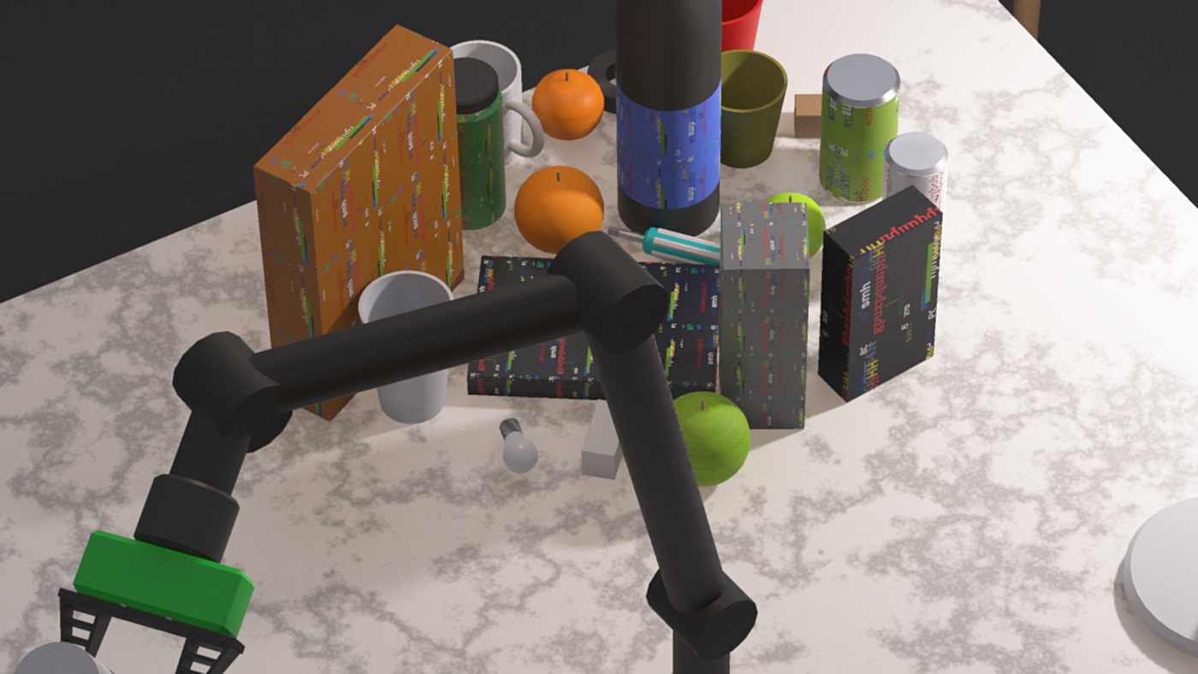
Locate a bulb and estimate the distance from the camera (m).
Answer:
(517, 447), 3.435 m

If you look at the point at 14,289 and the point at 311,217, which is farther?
the point at 14,289

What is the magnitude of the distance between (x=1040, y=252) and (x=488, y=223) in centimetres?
47.2

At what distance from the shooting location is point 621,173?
360.7 cm

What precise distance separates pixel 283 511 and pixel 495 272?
0.976 ft

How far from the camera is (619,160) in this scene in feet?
11.813

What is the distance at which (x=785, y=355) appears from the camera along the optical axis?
3.418 m

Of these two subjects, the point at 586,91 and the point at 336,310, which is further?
the point at 586,91

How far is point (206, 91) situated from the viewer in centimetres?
468.4

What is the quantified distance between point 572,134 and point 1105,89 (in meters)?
1.142

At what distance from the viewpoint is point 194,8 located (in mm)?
4777

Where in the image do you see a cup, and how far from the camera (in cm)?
(750, 106), 371.2 cm

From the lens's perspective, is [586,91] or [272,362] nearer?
[272,362]

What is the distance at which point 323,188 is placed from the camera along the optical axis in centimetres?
331.6

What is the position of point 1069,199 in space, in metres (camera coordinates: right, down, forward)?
(0.405, -0.118, 3.661)

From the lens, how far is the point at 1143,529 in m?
3.382

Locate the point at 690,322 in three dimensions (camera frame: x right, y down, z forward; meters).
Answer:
(0.076, -0.012, 3.537)

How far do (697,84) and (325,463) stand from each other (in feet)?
1.435

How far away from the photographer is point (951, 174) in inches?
145.03
